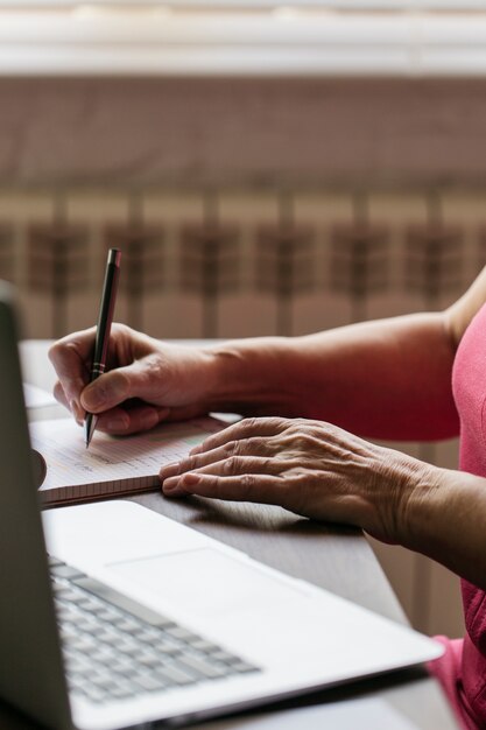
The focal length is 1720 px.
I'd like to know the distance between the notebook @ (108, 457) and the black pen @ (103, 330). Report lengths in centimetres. 10.7
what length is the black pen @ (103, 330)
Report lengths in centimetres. 13.7
